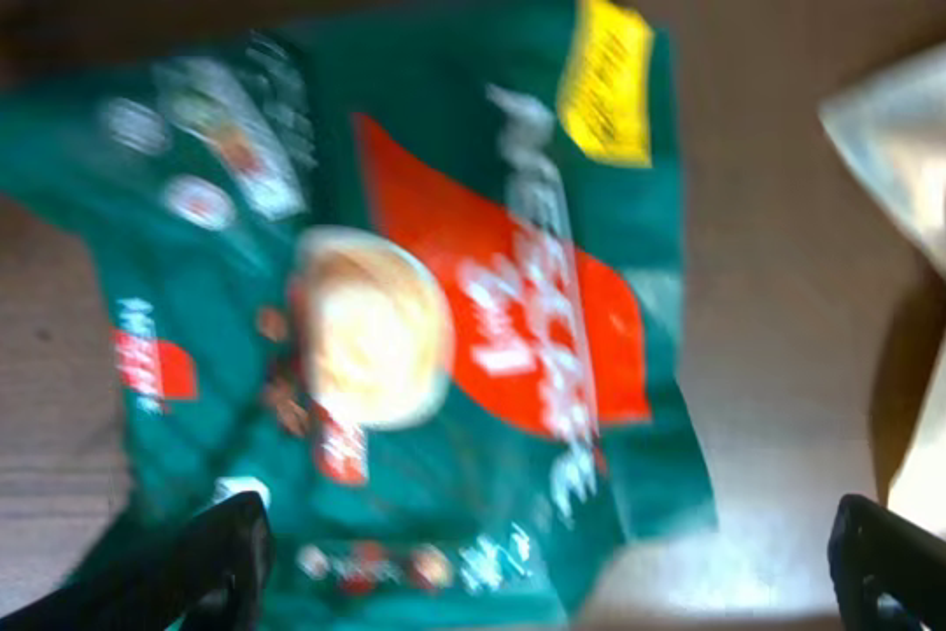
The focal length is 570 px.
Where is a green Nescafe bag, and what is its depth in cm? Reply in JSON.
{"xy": [365, 193], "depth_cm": 15.6}
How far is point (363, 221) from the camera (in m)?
0.157
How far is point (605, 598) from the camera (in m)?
0.259
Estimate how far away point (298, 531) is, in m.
0.181
